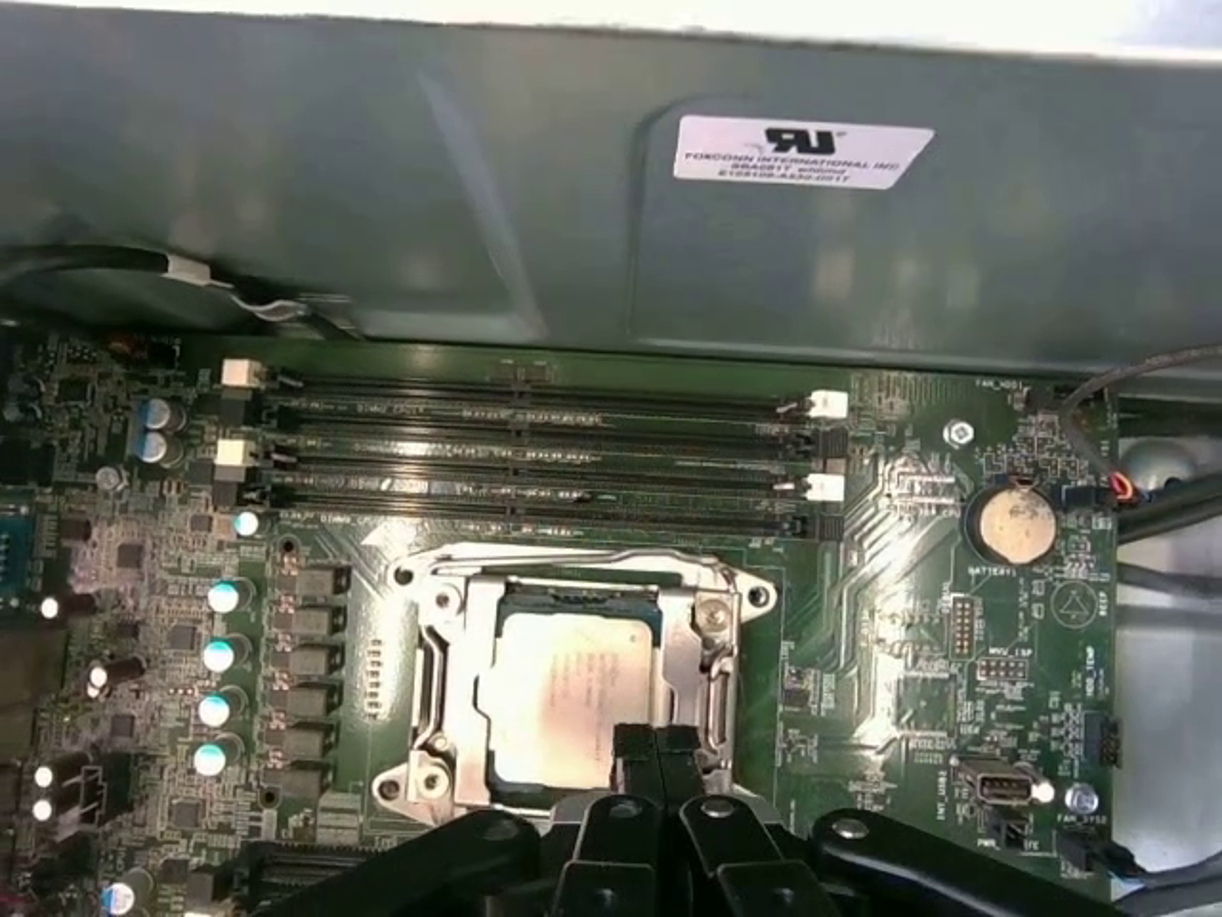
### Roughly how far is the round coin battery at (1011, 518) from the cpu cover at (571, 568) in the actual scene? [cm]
~11.5 centimeters

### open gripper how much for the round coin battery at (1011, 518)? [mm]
About 23 millimeters across.

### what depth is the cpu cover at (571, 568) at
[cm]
About 19.9 centimeters from the camera.

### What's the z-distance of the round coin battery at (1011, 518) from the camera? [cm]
19.6 centimeters from the camera.

